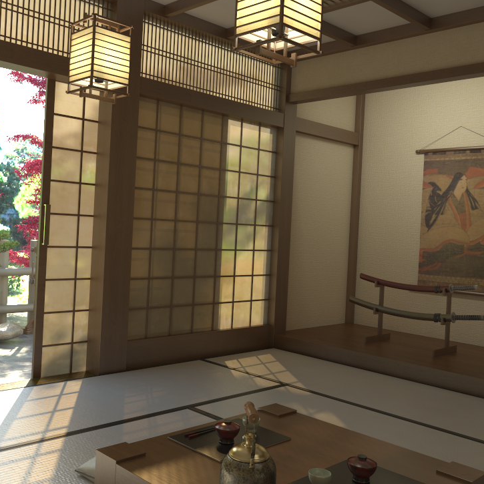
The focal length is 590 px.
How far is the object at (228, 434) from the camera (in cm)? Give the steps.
Endpoints: (214, 427), (240, 427)
Real size ≈ 10.0 cm
Size in the image = 240 − 214 = 26 px
Depth = focal length × real size ÷ size in the image = 590 × 10.0 ÷ 26 = 226.9 cm
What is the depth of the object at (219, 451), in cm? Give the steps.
Endpoints: (168, 437), (289, 439)
Real size ≈ 48.3 cm
Size in the image = √((289 − 168)² + (439 − 437)²) = 121 px
Depth = focal length × real size ÷ size in the image = 590 × 48.3 ÷ 121 = 235.5 cm
